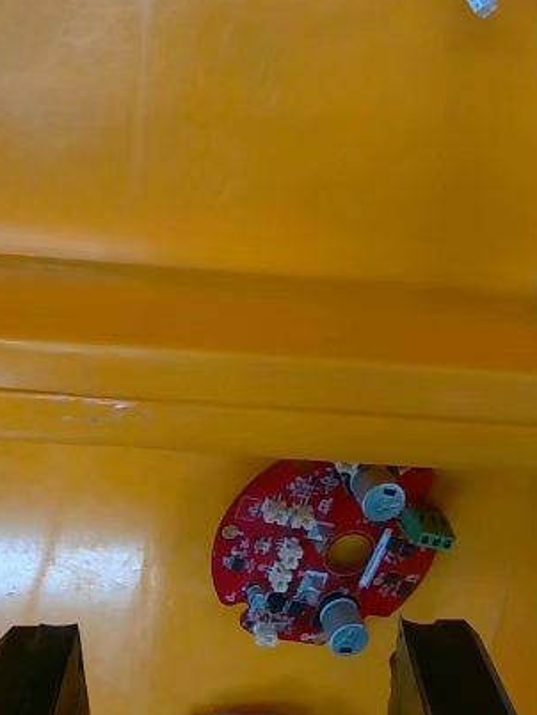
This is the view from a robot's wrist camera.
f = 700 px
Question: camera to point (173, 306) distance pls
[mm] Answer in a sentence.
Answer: It's about 210mm away.

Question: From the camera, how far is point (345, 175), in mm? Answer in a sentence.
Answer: It's 232mm away.

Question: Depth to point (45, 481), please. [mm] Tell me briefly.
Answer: 266mm.

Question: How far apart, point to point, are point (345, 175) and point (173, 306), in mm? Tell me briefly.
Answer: roughly 74mm

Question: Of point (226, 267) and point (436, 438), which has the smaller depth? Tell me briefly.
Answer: Point (436, 438), I think.

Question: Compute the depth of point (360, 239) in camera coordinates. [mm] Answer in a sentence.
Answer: It's about 240mm away.

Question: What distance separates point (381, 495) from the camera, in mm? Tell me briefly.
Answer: Looks like 248mm.

